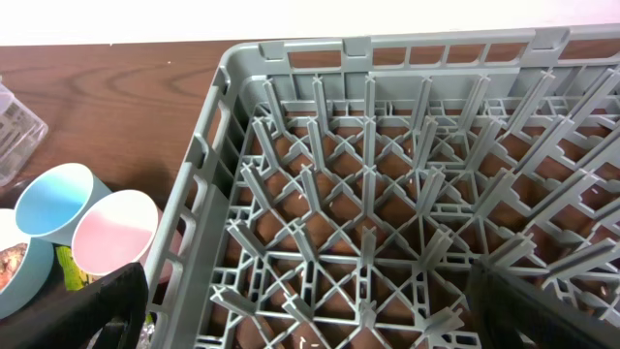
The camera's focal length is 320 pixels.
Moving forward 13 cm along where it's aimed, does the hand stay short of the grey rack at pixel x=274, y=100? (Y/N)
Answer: Y
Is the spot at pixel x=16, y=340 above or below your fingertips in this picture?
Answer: below
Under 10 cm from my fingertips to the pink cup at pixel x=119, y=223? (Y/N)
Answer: N
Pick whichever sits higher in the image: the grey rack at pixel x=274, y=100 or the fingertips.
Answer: the grey rack at pixel x=274, y=100
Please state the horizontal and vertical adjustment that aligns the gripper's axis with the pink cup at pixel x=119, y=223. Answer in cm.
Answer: left by 16.4 cm; down by 8.2 cm
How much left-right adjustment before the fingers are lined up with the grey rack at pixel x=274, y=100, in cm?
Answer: left by 3.9 cm
